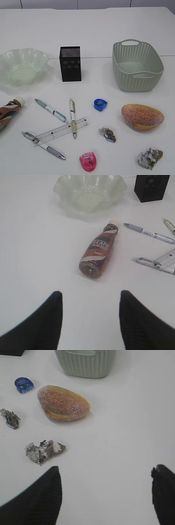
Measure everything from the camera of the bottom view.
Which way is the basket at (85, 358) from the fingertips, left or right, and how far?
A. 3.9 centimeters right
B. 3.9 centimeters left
B
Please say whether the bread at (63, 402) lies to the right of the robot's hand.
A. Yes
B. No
B
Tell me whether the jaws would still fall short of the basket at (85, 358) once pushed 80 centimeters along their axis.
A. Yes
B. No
B
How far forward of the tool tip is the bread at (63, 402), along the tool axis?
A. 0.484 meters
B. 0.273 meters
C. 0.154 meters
B
